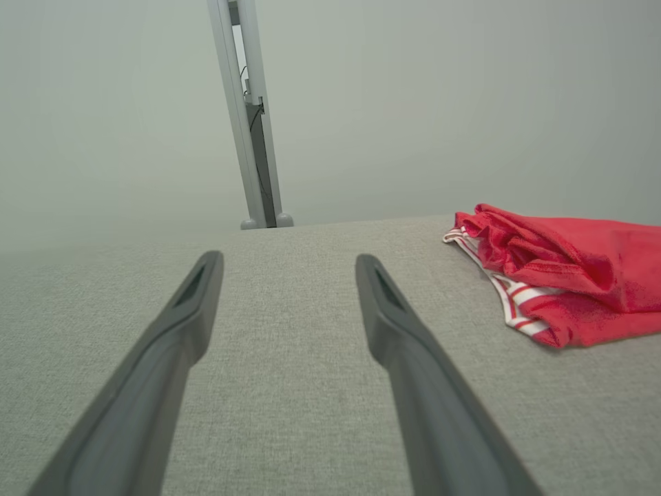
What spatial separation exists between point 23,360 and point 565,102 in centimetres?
92.4

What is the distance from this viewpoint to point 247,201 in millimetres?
761

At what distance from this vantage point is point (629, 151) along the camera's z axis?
0.751 m

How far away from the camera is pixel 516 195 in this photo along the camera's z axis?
79.0 cm

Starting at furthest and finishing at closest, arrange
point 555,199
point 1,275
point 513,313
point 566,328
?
point 555,199, point 1,275, point 513,313, point 566,328

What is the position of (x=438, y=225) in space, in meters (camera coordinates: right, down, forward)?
(0.130, -0.027, 0.423)

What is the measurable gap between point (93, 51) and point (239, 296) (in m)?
0.637

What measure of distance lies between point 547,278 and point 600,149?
0.680 metres

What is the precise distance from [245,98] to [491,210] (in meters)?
0.547

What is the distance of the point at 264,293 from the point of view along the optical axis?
300 mm

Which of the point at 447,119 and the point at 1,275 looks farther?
the point at 447,119

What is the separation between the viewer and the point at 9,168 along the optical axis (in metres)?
0.676

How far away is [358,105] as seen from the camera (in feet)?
2.239

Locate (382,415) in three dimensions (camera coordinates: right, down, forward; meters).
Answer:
(0.030, 0.096, 0.198)

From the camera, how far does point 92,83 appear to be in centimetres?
61.4

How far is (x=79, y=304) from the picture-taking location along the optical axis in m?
0.301

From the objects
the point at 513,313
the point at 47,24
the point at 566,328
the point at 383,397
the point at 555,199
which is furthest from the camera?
the point at 555,199

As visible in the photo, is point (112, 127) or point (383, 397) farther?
point (112, 127)

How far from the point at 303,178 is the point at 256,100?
18.8 cm

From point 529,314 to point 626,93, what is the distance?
0.714 meters

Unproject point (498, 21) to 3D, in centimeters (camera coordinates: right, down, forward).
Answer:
(30.3, -41.0, 62.5)

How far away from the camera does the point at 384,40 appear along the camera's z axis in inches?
24.78

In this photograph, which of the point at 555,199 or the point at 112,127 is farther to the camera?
the point at 555,199
